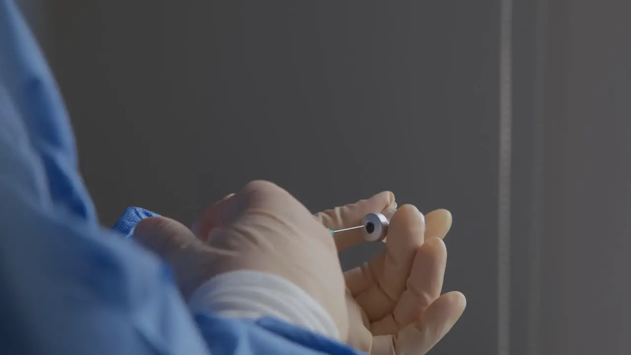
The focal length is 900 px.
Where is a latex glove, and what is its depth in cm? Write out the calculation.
Location: (254, 246)
Edge pixels: (141, 223), (339, 265)
Size in the image = √((339 − 141)² + (265 − 223)²) = 202 px
Real size ≈ 10.5 cm
Depth = focal length × real size ÷ size in the image = 900 × 10.5 ÷ 202 = 46.8 cm
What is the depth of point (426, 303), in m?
0.534
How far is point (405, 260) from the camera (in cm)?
53.9
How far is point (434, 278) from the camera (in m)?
0.526
